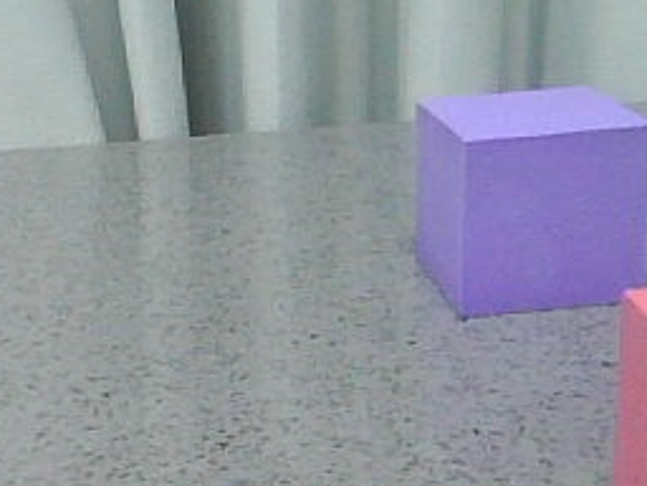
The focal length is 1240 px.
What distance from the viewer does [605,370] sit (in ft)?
1.213

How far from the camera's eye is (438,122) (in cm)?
42.5

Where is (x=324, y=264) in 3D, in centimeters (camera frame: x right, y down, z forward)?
(0.0, 0.8, 46.3)

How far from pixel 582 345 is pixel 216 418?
4.64 inches

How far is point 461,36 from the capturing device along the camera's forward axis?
0.665 metres

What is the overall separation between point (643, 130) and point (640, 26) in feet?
0.993

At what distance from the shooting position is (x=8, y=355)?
1.282 feet

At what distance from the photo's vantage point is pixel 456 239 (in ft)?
1.340

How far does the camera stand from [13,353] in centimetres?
39.3

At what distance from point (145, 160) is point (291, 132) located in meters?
0.085

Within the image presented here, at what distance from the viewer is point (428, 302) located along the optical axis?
1.392 feet

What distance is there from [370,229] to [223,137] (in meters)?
0.172

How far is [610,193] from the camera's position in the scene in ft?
1.325

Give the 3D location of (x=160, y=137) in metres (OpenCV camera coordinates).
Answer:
(-0.087, -0.056, 0.658)

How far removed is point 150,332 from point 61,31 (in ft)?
0.915

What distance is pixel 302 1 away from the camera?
66.1cm

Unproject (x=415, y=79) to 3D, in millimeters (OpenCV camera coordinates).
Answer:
(49, -87, 676)
